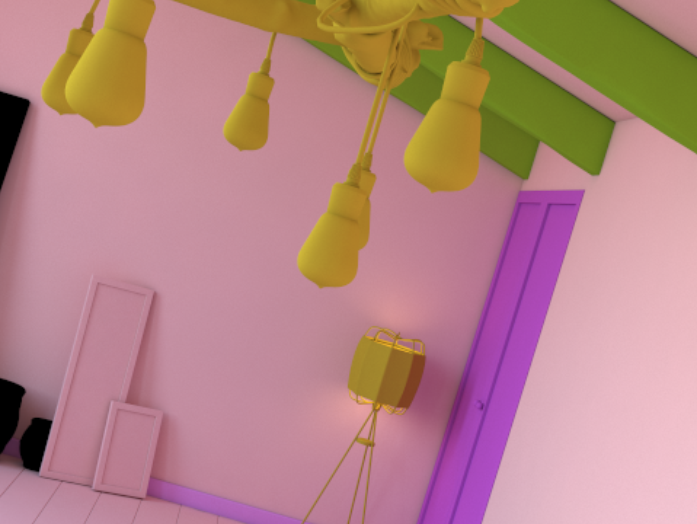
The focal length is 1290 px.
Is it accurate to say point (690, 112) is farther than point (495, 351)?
No

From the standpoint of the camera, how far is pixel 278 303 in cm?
832

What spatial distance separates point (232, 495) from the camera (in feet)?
27.4

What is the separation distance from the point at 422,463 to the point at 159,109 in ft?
9.35

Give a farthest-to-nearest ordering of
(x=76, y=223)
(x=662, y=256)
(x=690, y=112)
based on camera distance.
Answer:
(x=76, y=223)
(x=662, y=256)
(x=690, y=112)

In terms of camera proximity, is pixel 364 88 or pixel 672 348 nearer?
pixel 672 348

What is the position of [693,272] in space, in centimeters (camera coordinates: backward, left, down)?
(-477, -127, 4)

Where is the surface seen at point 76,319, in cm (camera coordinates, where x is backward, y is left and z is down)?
(-823, 174, 37)

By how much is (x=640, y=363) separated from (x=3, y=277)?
459 cm

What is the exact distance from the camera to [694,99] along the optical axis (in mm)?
4686

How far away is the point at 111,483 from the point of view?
8.06 metres

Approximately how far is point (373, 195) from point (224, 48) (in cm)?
133

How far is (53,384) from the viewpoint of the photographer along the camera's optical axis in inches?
325

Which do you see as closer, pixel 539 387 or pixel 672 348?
pixel 672 348

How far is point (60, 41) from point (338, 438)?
3.10m

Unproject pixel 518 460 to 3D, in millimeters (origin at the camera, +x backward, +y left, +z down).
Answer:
(-6413, -844, 985)

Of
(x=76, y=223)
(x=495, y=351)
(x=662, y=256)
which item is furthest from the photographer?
(x=76, y=223)

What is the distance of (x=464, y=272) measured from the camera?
27.5 ft

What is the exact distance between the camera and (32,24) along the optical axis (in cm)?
813

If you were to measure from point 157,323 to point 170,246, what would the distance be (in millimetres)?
503

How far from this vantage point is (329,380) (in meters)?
8.37

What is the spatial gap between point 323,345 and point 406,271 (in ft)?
2.36

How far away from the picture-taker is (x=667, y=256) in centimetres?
511
